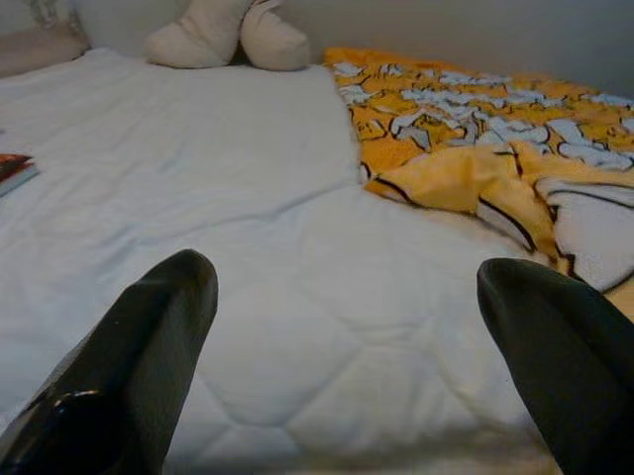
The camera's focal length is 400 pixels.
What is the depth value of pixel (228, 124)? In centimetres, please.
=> 72.2 cm
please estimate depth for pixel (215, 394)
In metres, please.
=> 0.289 m
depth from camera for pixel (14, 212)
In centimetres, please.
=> 42.3 cm
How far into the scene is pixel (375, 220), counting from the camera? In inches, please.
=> 17.7 in
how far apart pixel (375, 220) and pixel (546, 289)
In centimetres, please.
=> 37.4 cm
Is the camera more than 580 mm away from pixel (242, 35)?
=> yes
